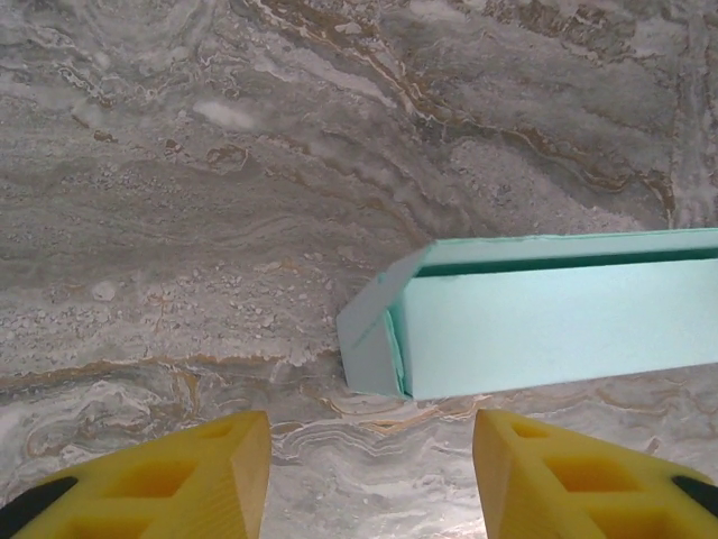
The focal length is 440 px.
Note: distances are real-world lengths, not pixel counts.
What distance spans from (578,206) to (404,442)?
18.7 cm

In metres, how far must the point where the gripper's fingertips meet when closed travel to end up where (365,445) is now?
0.154

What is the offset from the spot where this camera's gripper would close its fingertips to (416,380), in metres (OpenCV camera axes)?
(0.015, 0.000, 0.046)

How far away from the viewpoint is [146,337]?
0.727 ft

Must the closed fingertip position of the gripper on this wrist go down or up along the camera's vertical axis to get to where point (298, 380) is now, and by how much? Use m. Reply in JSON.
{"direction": "down", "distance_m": 0.023}

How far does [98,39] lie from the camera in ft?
0.790

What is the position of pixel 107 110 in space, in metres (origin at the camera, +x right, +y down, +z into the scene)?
(-0.139, -0.086, 0.236)

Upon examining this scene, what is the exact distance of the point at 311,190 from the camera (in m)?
0.252

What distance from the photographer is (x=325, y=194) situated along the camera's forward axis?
254 mm

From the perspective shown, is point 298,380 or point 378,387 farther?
point 298,380

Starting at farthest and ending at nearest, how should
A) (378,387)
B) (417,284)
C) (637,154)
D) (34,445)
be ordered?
(637,154) > (34,445) > (378,387) > (417,284)

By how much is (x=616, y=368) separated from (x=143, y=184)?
23.6 cm

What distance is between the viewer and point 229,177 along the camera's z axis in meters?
0.244

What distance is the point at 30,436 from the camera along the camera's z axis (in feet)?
0.669

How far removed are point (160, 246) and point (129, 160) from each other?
0.050 m

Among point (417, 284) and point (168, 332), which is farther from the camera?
point (168, 332)

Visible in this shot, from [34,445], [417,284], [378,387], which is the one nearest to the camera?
[417,284]

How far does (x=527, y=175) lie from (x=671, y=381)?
0.530ft

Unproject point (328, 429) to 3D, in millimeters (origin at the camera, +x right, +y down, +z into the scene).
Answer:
(-19, 84, 232)

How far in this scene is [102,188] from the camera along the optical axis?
0.229 metres

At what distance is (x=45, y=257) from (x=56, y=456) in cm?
9.6

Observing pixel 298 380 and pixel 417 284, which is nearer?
pixel 417 284

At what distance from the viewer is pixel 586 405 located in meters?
0.265

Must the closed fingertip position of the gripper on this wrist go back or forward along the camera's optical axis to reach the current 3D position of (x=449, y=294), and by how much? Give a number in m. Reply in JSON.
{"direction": "forward", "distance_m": 0.051}

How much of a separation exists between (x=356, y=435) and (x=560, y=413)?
12.4 cm

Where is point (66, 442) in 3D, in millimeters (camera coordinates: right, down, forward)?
(-141, 82, 207)

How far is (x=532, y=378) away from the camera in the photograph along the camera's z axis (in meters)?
0.146
